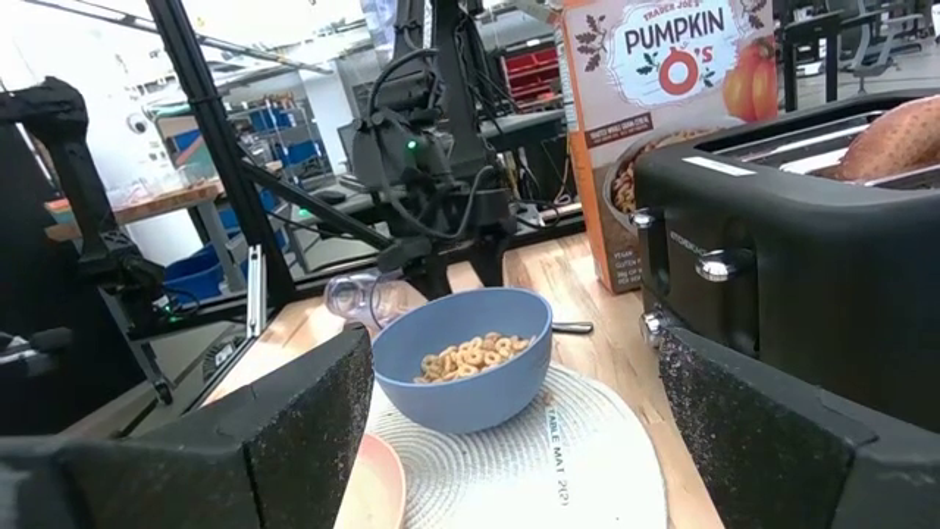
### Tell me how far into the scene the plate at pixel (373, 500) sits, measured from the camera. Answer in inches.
12.5

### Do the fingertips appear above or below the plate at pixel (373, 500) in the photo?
above

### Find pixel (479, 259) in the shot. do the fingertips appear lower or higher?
lower

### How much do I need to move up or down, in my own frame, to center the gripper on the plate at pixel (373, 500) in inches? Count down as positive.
8.0

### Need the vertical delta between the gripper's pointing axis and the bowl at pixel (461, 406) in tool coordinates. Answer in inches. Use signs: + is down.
5.7

